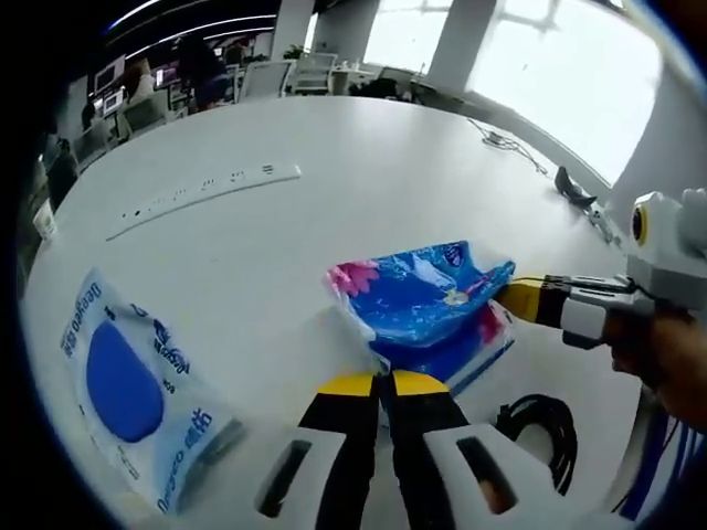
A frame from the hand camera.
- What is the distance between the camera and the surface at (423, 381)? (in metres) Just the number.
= 0.10
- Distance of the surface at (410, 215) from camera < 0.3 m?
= Yes
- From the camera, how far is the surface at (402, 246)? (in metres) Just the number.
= 0.22
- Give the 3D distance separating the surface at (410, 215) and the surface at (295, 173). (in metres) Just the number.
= 0.15
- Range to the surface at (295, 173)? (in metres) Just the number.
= 0.27
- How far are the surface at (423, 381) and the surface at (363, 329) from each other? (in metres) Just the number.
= 0.04
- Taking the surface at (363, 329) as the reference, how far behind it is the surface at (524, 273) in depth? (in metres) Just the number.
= 0.13
